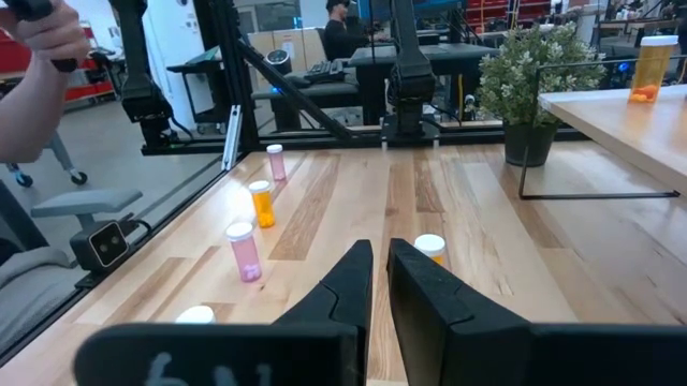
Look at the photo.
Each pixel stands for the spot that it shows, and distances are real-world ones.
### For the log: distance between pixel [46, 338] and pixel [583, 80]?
Roughly 711mm in a straight line.

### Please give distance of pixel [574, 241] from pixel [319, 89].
Approximately 915mm.

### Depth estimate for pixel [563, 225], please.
Roughly 430mm.

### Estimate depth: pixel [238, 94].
Roughly 739mm.

